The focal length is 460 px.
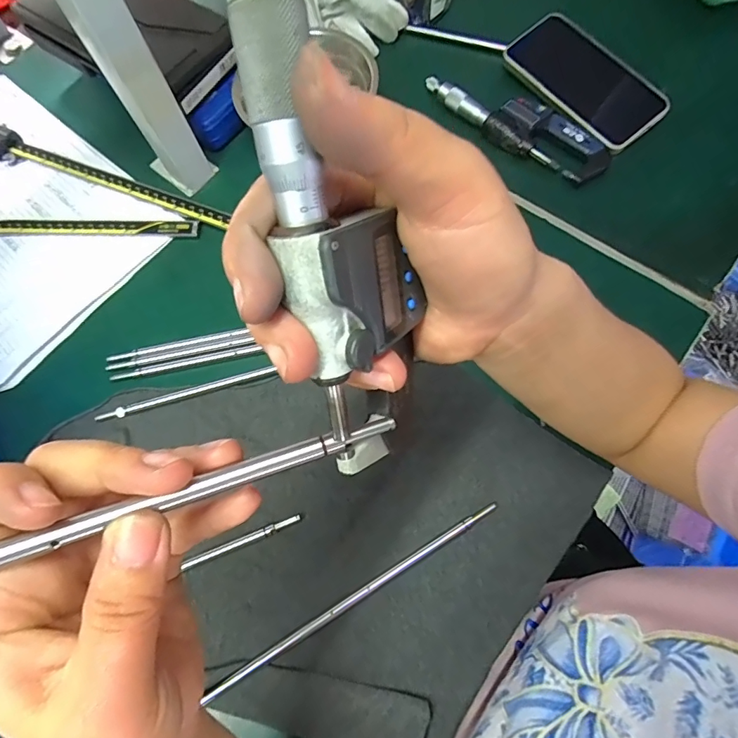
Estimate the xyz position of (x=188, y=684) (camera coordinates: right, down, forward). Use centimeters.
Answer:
(-6.6, 11.5, 16.6)

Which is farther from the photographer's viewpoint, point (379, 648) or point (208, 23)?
point (208, 23)

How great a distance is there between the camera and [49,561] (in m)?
0.14

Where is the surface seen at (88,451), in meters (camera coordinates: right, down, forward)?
(-0.085, 0.025, 0.139)

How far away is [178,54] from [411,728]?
0.54 metres

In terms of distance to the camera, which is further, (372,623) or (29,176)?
(29,176)

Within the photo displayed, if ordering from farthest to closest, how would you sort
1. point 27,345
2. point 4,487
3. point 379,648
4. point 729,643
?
point 27,345 > point 379,648 > point 729,643 > point 4,487

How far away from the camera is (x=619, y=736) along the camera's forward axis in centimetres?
19.2

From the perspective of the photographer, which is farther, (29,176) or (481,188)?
(29,176)

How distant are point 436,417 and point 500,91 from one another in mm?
325

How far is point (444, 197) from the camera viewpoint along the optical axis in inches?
4.75

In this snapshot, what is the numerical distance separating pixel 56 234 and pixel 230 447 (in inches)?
15.77

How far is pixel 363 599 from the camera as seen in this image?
0.32 meters

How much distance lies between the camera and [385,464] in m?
0.35

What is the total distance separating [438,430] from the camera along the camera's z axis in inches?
13.99

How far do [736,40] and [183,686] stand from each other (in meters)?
0.71

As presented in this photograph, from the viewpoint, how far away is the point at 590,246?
39.7cm

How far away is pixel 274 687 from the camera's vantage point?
0.30 metres

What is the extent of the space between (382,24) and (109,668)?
1.819 ft

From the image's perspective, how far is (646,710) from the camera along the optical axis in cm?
19.0

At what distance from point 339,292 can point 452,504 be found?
263 millimetres

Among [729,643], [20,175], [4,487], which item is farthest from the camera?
[20,175]

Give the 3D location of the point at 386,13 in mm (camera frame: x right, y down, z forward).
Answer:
(18, -360, 462)
